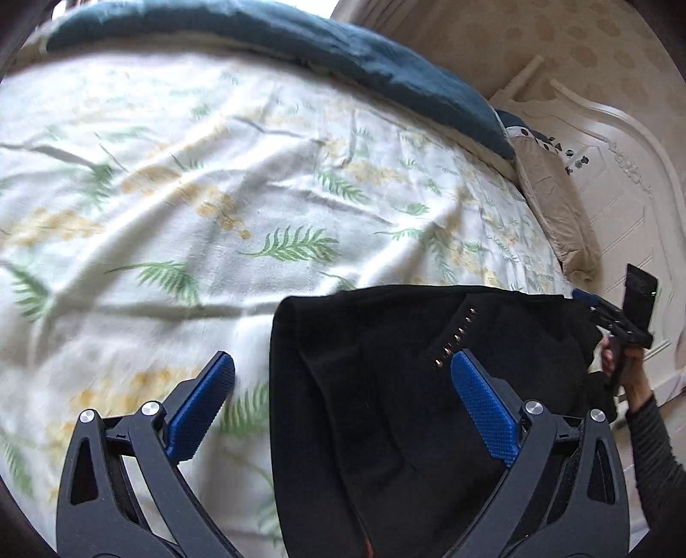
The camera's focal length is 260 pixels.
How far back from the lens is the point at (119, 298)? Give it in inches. 4
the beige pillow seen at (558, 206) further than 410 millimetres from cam yep
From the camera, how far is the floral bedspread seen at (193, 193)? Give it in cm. 14
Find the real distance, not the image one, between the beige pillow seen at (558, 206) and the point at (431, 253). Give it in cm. 66
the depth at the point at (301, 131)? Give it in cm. 26
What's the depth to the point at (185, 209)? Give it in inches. 5
